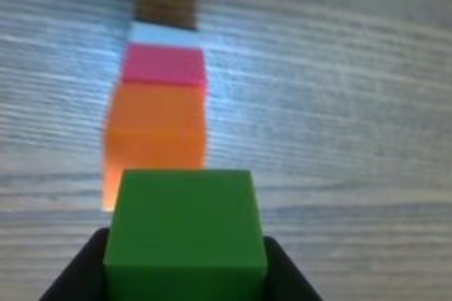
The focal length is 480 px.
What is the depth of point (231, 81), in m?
0.199
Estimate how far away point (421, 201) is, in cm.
23.0
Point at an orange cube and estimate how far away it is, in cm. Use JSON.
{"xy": [157, 131], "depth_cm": 12.7}
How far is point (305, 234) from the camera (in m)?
0.239
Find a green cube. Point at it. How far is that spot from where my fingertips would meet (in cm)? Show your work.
Where the fingertips would meet: at (184, 255), depth ≈ 9.9 cm
Green cube: at (187, 254), depth ≈ 7.8 cm
Ahead = object depth − fingertip depth = 7.8 − 9.9 = -2.1 cm
Right of the fingertips ≈ 0.0 cm
Down from the fingertips ≈ -0.7 cm
Distance = √(ahead² + right² + down²) = √((-2.1)² + 0.0² + (-0.7)²) = 2.2 cm
